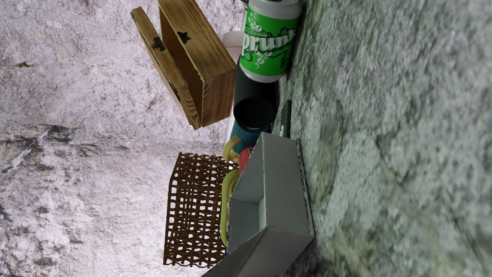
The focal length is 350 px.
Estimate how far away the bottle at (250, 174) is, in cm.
67.1
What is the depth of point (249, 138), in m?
0.742
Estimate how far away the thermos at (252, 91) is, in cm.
76.7
